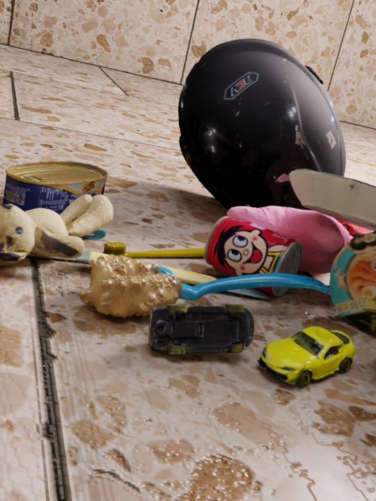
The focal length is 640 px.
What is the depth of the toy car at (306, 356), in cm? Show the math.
Opposite edges: (264, 369), (351, 339)
Physical span across the line of sight ≈ 8.1 cm
Span in the image = sqrt((351 - 264)^2 + (369 - 339)^2) = 92 px
Distance from the camera = focal length * physical span / span in the image = 640 * 8.1 / 92 = 56.3 cm
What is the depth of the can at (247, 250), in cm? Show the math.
Opposite edges: (208, 238), (298, 271)
Physical span across the line of sight ≈ 10.7 cm
Span in the image = sqrt((298 - 208)^2 + (271 - 238)^2) = 96 px
Distance from the camera = focal length * physical span / span in the image = 640 * 10.7 / 96 = 71.3 cm
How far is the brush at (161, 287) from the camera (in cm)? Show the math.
Opposite edges: (91, 268), (328, 293)
Physical span across the line of sight ≈ 23.0 cm
Span in the image = sqrt((328 - 91)^2 + (293 - 268)^2) = 238 px
Distance from the camera = focal length * physical span / span in the image = 640 * 23.0 / 238 = 61.8 cm
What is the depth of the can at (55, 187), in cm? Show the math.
Opposite edges: (5, 182), (104, 190)
Physical span across the line of sight ≈ 12.2 cm
Span in the image = sqrt((104 - 5)^2 + (190 - 182)^2) = 99 px
Distance from the camera = focal length * physical span / span in the image = 640 * 12.2 / 99 = 78.9 cm
